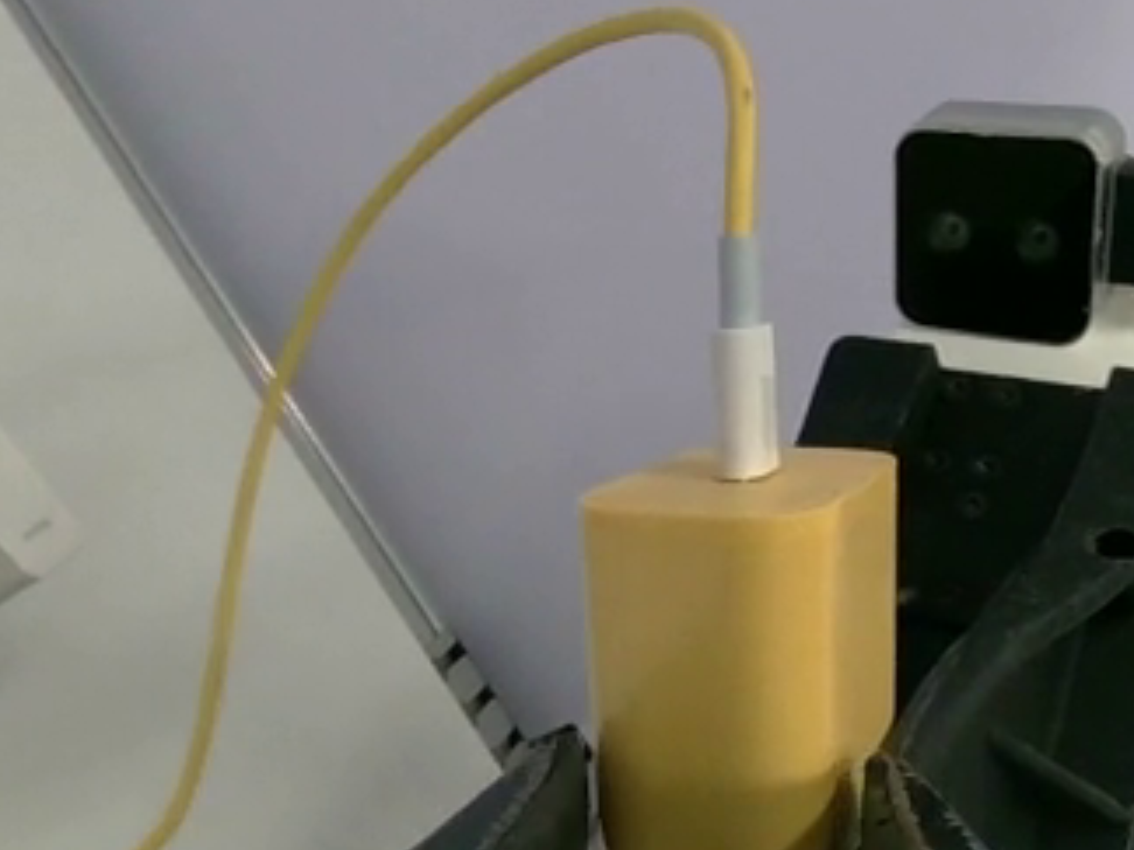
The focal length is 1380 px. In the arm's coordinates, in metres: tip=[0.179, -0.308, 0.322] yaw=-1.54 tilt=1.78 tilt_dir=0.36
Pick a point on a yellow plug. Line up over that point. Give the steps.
Yellow plug: at (736, 592)
Spot straight below the gripper: (721, 780)
Gap right in the image ~ -0.020 m
Gap up in the image ~ -0.002 m
Image right, in the arm's axes = (cos(yaw), sin(yaw)) = (cos(-1.54), sin(-1.54)) = (0.031, -1.000)
Image up, in the arm's axes = (-sin(yaw), cos(yaw)) = (1.000, 0.031)
Move = gap right * image right + gap up * image up = -0.020 * (0.031, -1.000) + (-0.002) * (1.000, 0.031) = (-0.003, 0.020) m
New position = tip + move = (0.179, -0.308) + (-0.003, 0.020) = (0.176, -0.288) m
Distance to move = sqrt((-0.003)**2 + 0.020**2) = 0.02022 m
Lined up before moving (within 0.02 m)? 0.02022 >= 0.02, so no
